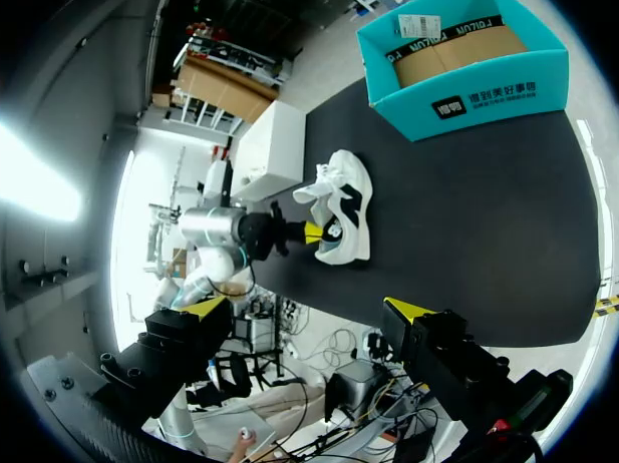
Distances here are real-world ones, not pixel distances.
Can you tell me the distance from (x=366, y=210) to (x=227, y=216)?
0.332 m

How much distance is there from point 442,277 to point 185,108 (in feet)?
17.150

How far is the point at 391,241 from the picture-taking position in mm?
430

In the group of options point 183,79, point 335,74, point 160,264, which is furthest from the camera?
point 183,79

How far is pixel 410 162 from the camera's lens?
1.331 ft

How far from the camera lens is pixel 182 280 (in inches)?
146.12

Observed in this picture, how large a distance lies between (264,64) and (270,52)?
34.4 centimetres

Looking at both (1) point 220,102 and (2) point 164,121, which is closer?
(1) point 220,102

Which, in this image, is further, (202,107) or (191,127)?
(191,127)

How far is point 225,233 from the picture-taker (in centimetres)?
47.4

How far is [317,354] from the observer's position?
1619mm

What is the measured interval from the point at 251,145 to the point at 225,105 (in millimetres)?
3192

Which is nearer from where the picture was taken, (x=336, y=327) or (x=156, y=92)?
(x=336, y=327)

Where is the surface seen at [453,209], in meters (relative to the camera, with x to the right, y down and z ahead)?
(0.266, -0.038, 0.325)

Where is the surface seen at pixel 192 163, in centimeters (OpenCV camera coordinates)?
(-295.0, -168.8, 456.9)

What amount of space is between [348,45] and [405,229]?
261.2cm

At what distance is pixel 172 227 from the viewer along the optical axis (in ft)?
12.836

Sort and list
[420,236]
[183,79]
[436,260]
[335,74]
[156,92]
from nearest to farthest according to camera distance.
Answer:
1. [436,260]
2. [420,236]
3. [335,74]
4. [183,79]
5. [156,92]

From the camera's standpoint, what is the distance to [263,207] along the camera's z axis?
94.9 cm

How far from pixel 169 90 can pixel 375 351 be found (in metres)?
5.638

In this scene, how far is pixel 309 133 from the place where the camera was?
728 millimetres

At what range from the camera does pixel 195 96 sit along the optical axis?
285.9 cm

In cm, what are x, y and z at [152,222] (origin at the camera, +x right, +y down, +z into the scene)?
(-130.2, -6.3, 142.1)
